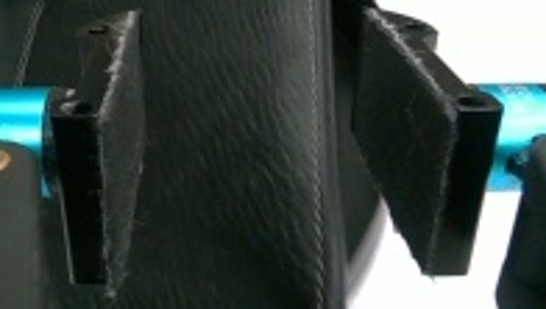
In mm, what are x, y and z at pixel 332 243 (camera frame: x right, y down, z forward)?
(12, 18, 132)

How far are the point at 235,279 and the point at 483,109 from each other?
2.80 inches

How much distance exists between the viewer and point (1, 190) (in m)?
0.07

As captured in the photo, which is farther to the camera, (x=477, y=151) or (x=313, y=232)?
(x=313, y=232)

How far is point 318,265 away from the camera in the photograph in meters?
0.13

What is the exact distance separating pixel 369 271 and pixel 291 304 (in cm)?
3.8

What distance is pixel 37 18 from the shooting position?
203 millimetres

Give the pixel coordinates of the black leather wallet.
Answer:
(227, 137)

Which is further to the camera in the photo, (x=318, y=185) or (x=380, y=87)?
(x=318, y=185)

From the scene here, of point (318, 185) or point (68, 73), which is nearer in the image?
point (318, 185)

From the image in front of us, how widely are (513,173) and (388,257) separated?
0.07m

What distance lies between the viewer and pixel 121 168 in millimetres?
93

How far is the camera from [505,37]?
196mm

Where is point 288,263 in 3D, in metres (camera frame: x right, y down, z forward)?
(0.003, 0.023, 0.132)

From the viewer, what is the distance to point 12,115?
0.271 ft

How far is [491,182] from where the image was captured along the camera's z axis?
92mm

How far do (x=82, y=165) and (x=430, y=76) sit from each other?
51 mm

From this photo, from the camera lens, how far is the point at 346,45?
190 mm
